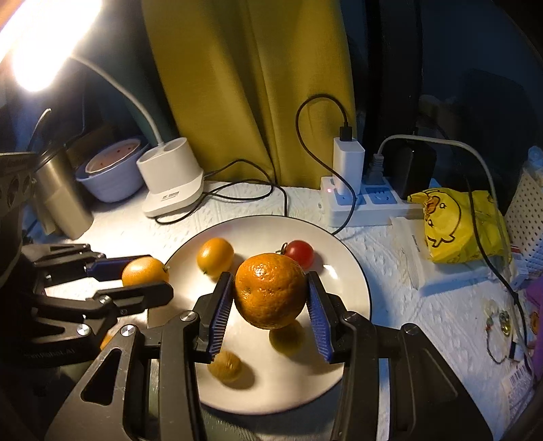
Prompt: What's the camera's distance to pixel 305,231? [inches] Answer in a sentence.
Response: The camera sees pixel 305,231 at a depth of 7.8in.

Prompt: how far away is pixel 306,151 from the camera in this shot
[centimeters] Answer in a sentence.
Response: From the viewpoint of this photo, pixel 306,151 is 23.3cm away.

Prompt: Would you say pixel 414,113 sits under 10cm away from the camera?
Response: no

